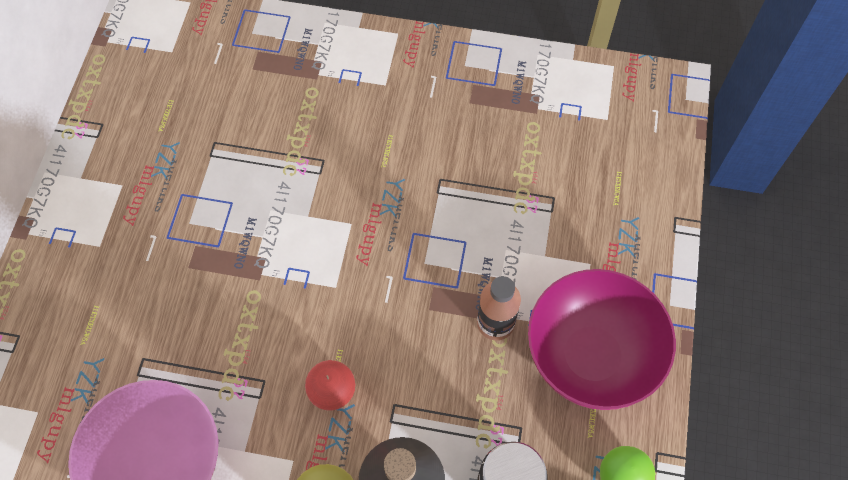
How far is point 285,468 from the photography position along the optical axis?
1165 mm

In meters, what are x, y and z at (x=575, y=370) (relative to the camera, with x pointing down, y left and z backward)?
(0.172, -0.200, -1.215)

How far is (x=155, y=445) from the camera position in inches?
46.20

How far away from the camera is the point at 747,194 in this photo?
2.360 metres

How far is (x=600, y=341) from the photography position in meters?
1.233

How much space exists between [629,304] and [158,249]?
0.656 m

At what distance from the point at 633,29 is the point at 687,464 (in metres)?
1.213

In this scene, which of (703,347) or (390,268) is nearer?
(390,268)

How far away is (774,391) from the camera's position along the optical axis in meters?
2.138

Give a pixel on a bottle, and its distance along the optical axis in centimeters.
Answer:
(498, 308), 115.0 centimeters

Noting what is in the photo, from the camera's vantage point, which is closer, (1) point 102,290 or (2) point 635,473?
(2) point 635,473

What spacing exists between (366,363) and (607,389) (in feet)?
1.045

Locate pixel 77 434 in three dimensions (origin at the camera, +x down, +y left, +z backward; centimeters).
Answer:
(23.6, 42.1, -111.6)

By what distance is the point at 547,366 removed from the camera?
119.8 centimetres

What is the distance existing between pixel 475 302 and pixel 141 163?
1.753ft

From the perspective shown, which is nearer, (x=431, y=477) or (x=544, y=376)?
(x=431, y=477)

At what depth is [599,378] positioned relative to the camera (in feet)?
3.972

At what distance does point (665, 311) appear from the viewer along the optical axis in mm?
1178
